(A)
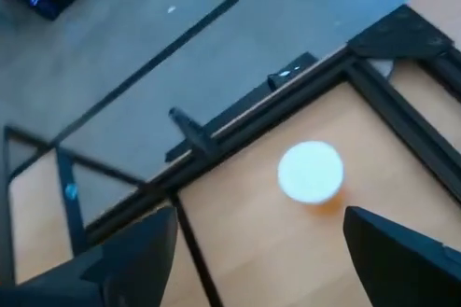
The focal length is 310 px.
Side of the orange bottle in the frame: right.
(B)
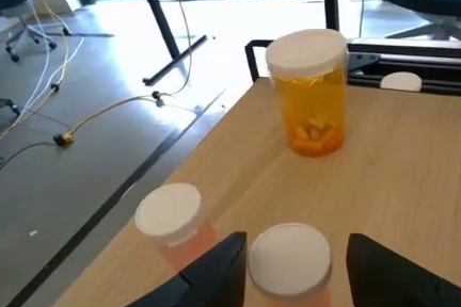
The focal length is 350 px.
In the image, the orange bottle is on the right.
